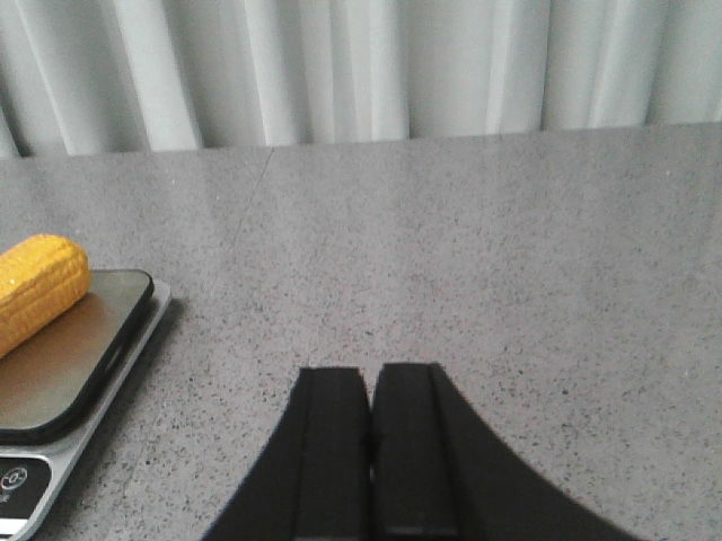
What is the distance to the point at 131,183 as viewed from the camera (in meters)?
0.610

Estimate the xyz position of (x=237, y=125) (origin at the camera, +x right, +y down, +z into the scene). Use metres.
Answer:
(-0.152, -0.167, 0.706)

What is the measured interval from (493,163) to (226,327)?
34.8 centimetres

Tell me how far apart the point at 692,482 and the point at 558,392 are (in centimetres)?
7.6

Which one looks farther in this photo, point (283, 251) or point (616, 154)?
point (616, 154)

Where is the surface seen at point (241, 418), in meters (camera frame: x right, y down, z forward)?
(-0.067, 0.093, 0.322)

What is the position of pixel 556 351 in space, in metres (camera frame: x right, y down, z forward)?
(0.126, 0.059, 0.352)

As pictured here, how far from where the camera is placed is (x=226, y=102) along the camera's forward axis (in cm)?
69.2

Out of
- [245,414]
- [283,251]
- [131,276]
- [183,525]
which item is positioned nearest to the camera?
[183,525]

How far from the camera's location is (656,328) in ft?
1.197

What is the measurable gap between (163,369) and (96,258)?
17.2cm

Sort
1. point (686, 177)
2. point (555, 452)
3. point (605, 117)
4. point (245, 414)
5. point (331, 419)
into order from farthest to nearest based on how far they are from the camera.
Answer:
point (605, 117), point (686, 177), point (245, 414), point (555, 452), point (331, 419)

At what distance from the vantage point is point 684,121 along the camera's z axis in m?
0.669

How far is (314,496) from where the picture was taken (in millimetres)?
72

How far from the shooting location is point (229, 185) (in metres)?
0.590

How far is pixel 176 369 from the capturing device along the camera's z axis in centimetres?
36.0

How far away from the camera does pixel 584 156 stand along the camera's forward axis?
599 mm

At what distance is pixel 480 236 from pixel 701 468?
241 millimetres

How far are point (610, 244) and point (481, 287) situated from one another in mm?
124

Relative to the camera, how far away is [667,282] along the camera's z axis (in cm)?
40.4

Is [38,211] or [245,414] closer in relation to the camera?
[245,414]

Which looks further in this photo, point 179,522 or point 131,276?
point 131,276

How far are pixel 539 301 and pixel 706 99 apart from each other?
17.28 inches
